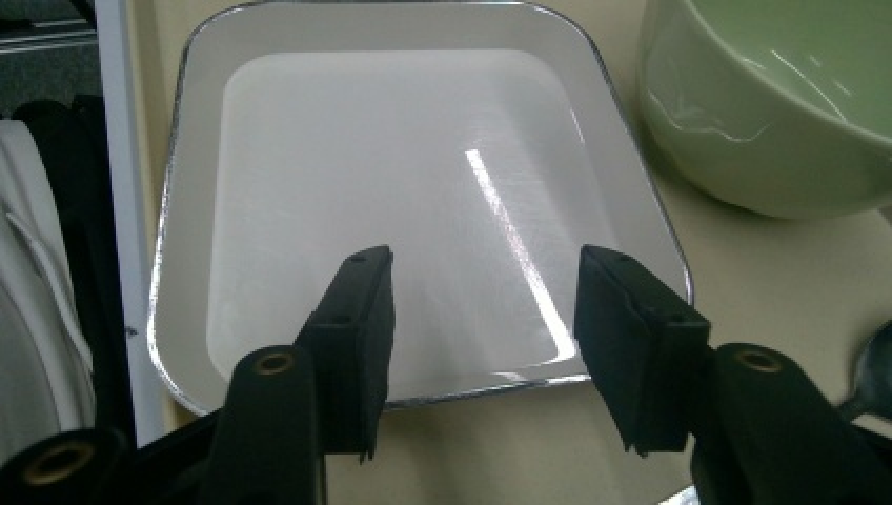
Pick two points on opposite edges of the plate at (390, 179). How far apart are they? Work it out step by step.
Actual size ~ 16.9 cm
Edge pixels: (162, 207), (654, 191)
Apparent size = sqrt((654 - 162)**2 + (207 - 191)**2) = 492 px
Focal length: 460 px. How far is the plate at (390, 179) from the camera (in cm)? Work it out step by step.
Distance = focal length * actual size / apparent size = 460 * 16.9 / 492 = 15.8 cm
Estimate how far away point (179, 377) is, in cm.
12.3
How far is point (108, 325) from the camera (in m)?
0.21
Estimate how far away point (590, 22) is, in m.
0.21
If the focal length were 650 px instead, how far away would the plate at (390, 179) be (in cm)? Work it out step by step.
Distance = focal length * actual size / apparent size = 650 * 16.9 / 492 = 22.3 cm
